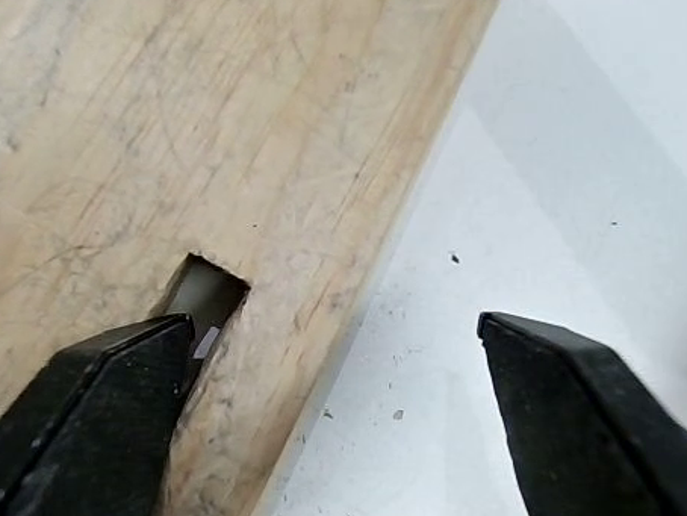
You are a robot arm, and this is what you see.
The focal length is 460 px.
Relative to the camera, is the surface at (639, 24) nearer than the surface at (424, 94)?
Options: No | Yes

No

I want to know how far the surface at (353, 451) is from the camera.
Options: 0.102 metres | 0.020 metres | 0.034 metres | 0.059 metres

0.102 metres

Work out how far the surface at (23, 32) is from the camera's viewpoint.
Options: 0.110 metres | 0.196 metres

0.110 metres

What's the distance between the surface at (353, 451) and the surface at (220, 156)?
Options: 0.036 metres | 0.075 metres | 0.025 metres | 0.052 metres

0.075 metres

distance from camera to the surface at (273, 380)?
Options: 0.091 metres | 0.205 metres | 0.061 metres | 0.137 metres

0.091 metres

